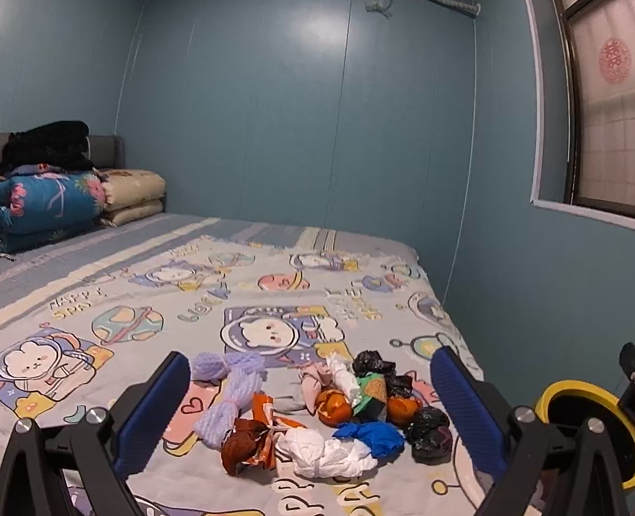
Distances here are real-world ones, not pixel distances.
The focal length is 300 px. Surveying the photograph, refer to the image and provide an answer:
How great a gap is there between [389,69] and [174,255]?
1644 millimetres

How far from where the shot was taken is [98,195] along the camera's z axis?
4.051 feet

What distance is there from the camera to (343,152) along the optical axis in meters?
1.760

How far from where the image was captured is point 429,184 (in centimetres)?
172.1

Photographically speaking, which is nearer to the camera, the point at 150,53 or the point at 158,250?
the point at 158,250

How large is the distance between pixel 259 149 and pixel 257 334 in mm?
1521

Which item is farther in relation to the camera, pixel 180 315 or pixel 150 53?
pixel 150 53

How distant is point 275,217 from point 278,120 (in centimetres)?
64.2

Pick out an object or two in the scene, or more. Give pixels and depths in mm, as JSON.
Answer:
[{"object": "blue wad", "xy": [372, 437], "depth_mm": 316}, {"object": "cartoon-print bed sheet", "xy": [213, 308], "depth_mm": 697}]

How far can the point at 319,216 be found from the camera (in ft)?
6.157

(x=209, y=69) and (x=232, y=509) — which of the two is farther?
(x=209, y=69)

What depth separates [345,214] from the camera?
1.850 metres

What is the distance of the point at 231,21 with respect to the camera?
162.1 cm

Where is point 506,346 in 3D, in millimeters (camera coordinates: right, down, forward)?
(739, 334, 956)

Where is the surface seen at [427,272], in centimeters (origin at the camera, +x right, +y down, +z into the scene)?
(71.9, 8.9, 185.1)

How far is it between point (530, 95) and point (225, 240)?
1.526m

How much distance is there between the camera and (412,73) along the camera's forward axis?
61.58 inches

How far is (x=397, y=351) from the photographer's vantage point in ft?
1.939
